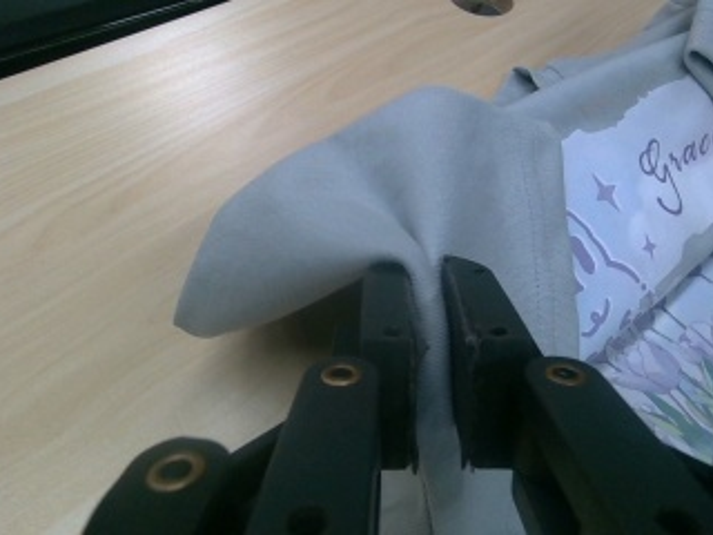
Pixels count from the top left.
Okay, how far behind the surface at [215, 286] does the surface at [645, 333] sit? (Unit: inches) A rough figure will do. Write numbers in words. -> three inches
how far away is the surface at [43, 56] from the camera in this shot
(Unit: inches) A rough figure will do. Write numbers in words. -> twenty-six inches
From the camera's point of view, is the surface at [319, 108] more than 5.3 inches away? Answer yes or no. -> yes
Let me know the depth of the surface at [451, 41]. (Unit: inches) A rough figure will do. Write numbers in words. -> twelve inches
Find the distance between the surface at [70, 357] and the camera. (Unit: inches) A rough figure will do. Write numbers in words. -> seven inches
